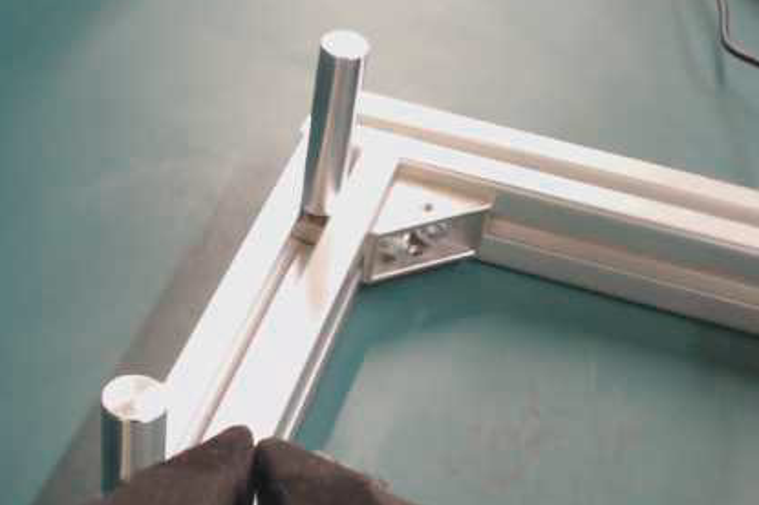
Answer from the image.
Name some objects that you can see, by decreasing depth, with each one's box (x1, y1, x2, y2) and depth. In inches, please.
silver metal cylinder: [302, 29, 369, 218], 12.0 in
silver metal cylinder: [101, 375, 168, 492], 7.7 in

